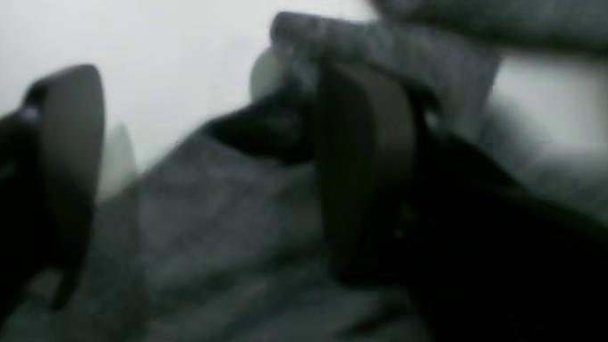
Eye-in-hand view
Give me the depth of the point at (305, 12). Use centimeters.
About 12.9 cm.
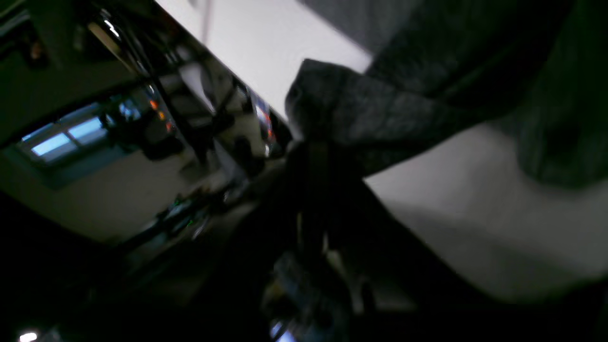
Give me the depth of the point at (508, 127). Use centimeters.
About 19.0 cm.
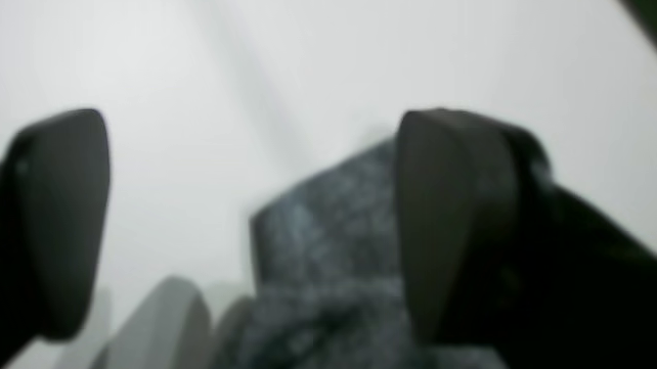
Give me the depth of the point at (140, 199). Use centimeters.
About 15.7 cm.
